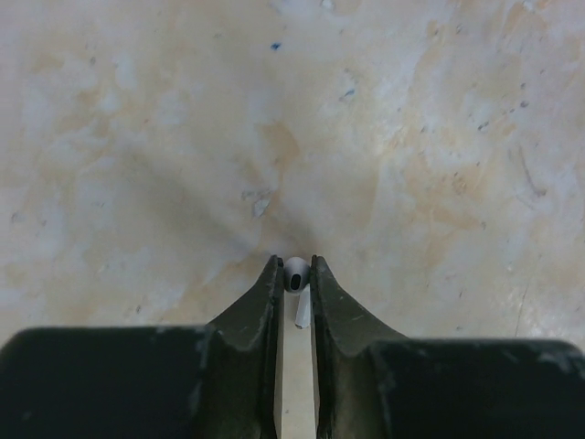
**In this picture, how far from the camera is the surface at (x=549, y=375)?**
Around 3.1 cm

**Check whether the surface at (x=21, y=302) lies at a greater depth than the surface at (x=270, y=403).**
Yes

**Let me know whether the surface at (x=499, y=108) is farther from the camera than 9 cm.**
Yes

**What's the depth of the surface at (x=438, y=96) in this frame?**
Around 14.9 cm

